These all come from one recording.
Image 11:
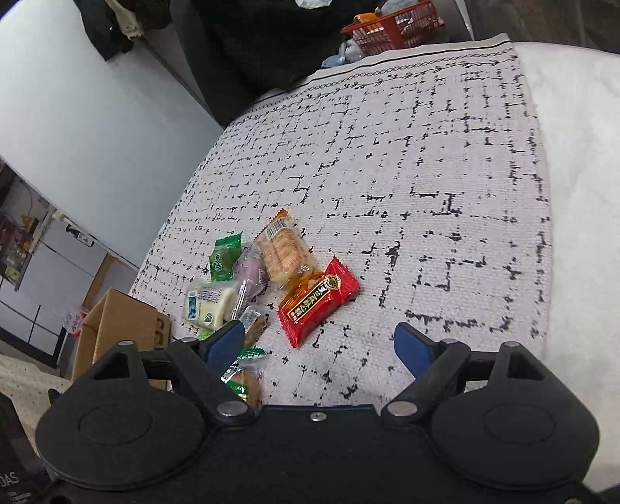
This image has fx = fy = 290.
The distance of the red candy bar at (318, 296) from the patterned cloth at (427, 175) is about 13.9 cm.
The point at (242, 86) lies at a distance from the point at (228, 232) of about 35.2 cm.
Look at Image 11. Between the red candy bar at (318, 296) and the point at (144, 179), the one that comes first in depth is the red candy bar at (318, 296).
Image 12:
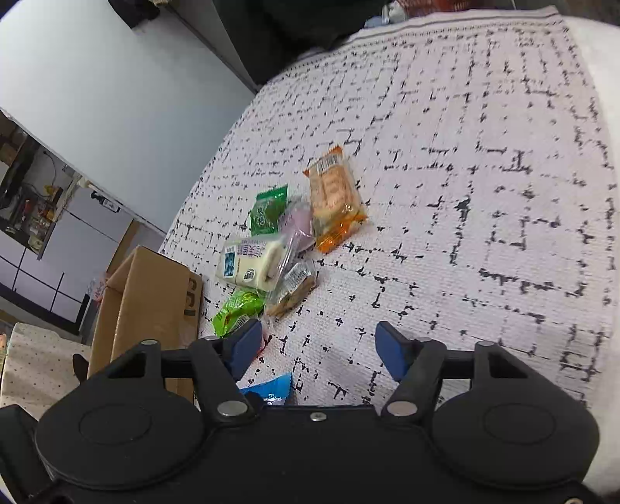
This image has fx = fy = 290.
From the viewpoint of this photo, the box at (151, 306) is 26.6 cm away.
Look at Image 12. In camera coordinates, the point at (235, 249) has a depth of 27.7 cm.
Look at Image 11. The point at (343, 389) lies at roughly 18.0 cm from the camera.
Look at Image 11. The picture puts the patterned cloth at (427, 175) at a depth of 23.2 cm.
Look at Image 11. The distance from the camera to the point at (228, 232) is 37.6 cm.
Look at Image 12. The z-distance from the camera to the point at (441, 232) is 18.3 cm.
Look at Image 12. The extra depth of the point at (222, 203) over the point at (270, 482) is 37.8 cm.
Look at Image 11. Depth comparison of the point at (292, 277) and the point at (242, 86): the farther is the point at (242, 86).
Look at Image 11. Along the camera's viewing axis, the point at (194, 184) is 52.8 cm out.
